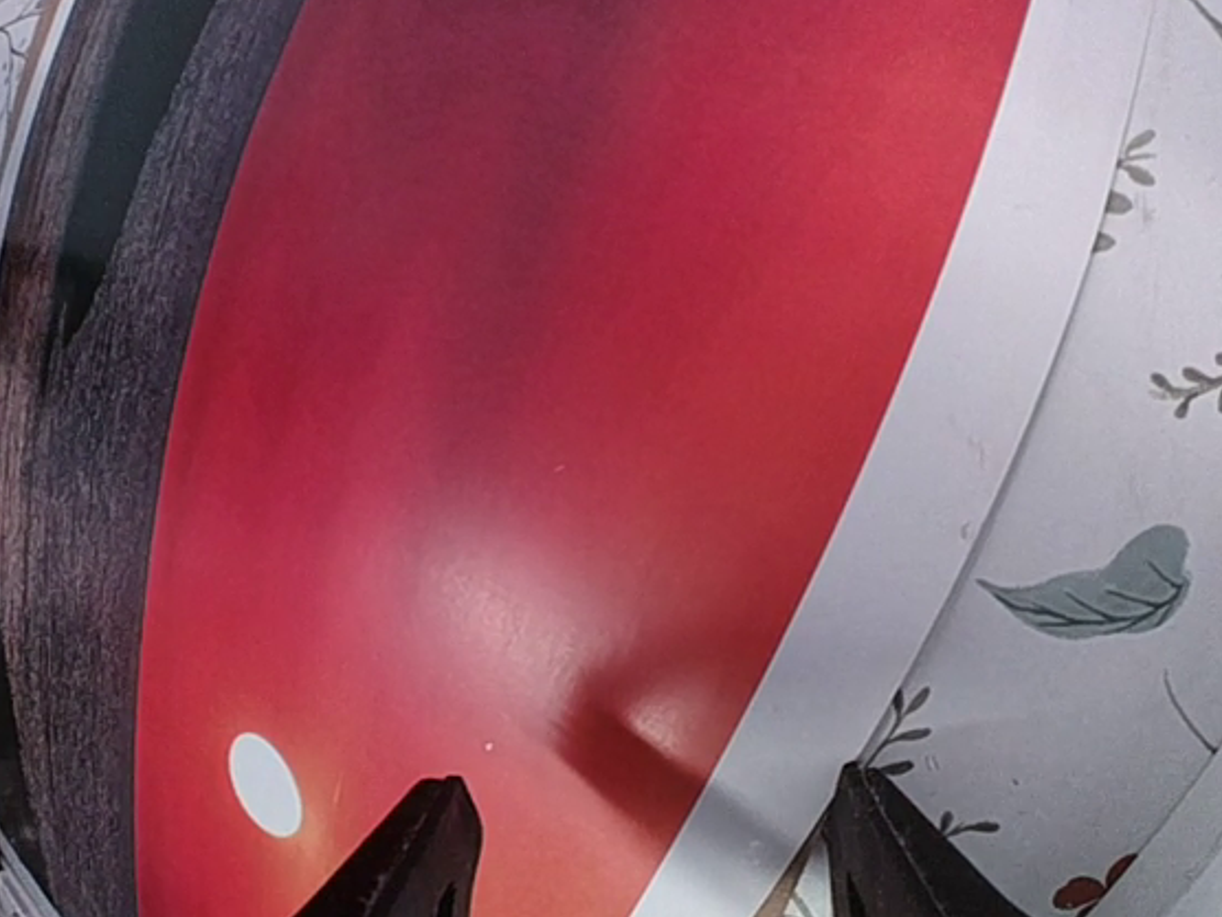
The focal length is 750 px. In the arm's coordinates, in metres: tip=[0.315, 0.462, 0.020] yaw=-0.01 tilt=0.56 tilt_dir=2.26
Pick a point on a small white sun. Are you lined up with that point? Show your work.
Small white sun: pixel (267, 786)
Spot straight below the gripper: (674, 781)
Error right in the picture: about -0.094 m
Error up in the picture: about -0.025 m
Picture right, in the arm's axes = (cos(yaw), sin(yaw)) = (cos(-0.01), sin(-0.01)) = (1.000, -0.010)
Picture up, in the arm's axes = (-sin(yaw), cos(yaw)) = (0.010, 1.000)
Move = error right * picture right + error up * picture up = -0.094 * (1.000, -0.010) + (-0.025) * (0.010, 1.000) = (-0.094, -0.024) m
Goal = tip + move = (0.315, 0.462) + (-0.094, -0.024) = (0.221, 0.438) m
Length of the move = sqrt((-0.094)^2 + (-0.024)^2) = 0.097 m
Lined up (within 0.02 m)? 0.097 >= 0.02, so no
